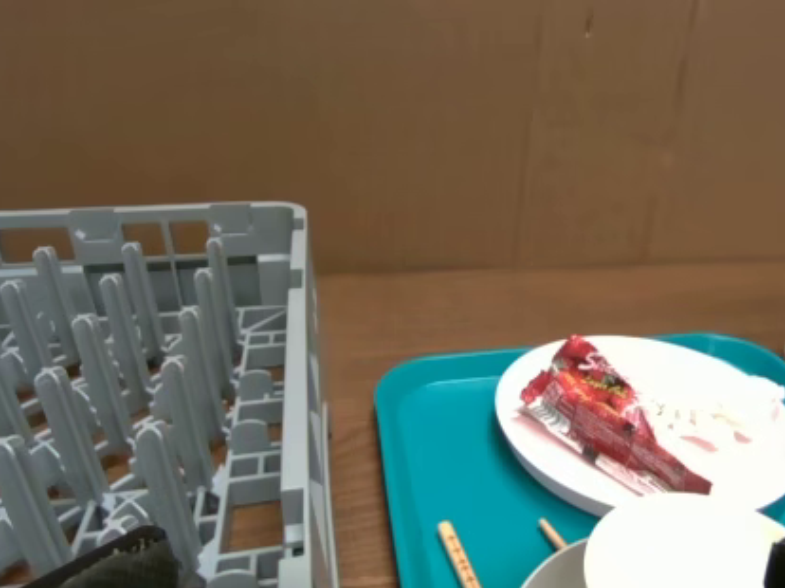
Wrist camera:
The arm sets a ruler down so it separates the wooden chopstick near (457, 556) from the red wrapper near (579, 397). Which side of the ruler is the wooden chopstick near (457, 556) on in the image, left or right?
=> left
If the red wrapper near (579, 397) is the target, which direction of camera turn would worsen the aim, left or right?
=> left
Picture a shutter sliding down over the image from the top. Which gets covered first: the wooden chopstick near (457, 556) or the red wrapper near (579, 397)?
=> the red wrapper
If the image is covered over from the top downward, is the wooden chopstick near (457, 556) hidden before the red wrapper near (579, 397)?
=> no
